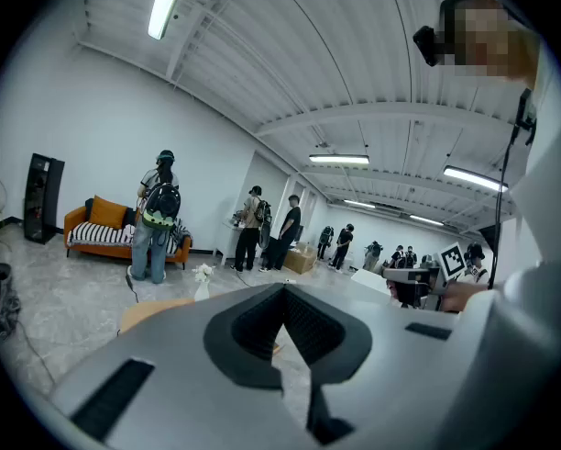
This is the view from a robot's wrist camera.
Identify the one closer to the camera: the surface at (196, 106) or the surface at (269, 148). the surface at (196, 106)
Tell me how far into the scene the surface at (205, 196) sits, measured from the camera. Measure in m. 2.35 meters
Which is closest to the camera between the surface at (250, 128) and the surface at (163, 138)? the surface at (163, 138)
